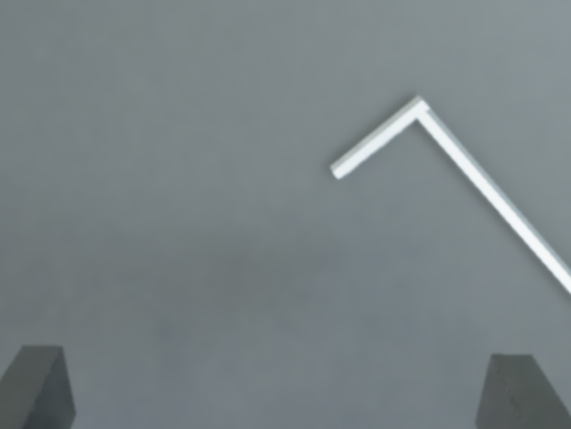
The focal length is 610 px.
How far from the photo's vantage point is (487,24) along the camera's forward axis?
14.6cm

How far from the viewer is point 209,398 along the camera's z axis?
0.696 feet

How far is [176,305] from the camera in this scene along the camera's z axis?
19.5 centimetres

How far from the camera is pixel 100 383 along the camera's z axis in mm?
215

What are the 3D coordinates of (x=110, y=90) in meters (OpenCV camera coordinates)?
(-0.048, -0.034, 0.164)

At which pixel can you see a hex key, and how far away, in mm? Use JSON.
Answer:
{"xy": [475, 178], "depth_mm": 160}

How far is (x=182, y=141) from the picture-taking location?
0.169m

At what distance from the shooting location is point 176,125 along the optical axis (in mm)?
167

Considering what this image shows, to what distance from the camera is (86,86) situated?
0.539ft

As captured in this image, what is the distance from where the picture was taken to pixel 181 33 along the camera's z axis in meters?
0.155
